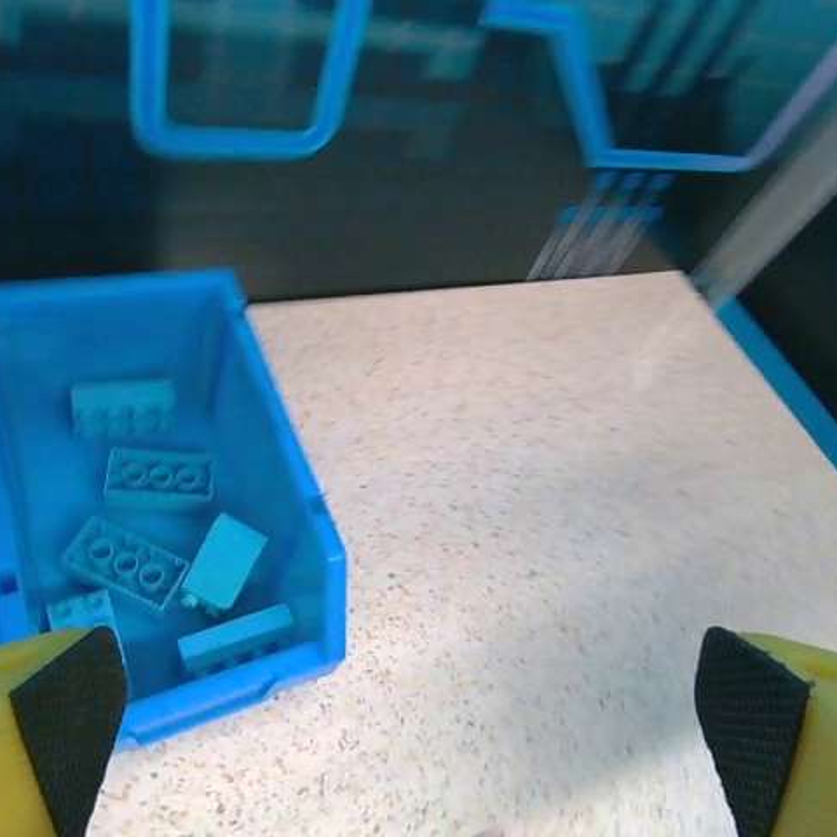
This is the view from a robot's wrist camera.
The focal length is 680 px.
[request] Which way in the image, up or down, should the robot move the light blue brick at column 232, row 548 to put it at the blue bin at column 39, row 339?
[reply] up
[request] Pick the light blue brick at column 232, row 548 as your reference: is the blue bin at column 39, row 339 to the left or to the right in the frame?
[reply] left
